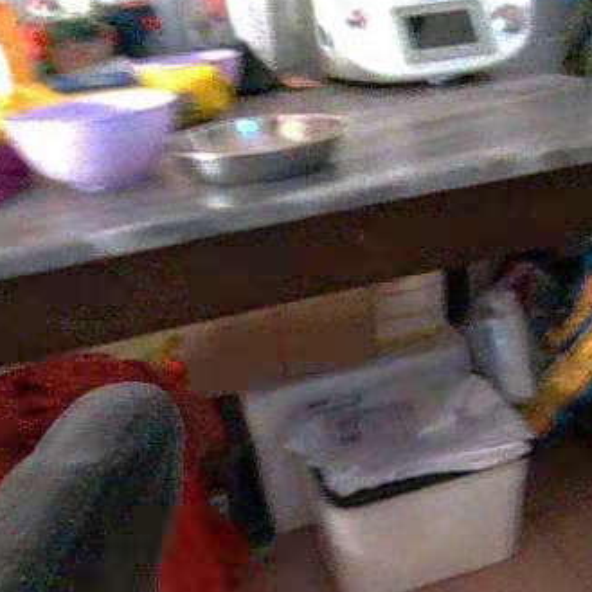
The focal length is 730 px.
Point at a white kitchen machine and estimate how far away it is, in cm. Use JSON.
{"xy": [357, 20], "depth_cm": 90.3}
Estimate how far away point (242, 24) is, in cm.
103.2
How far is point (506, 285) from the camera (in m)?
1.230
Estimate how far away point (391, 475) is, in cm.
100.3
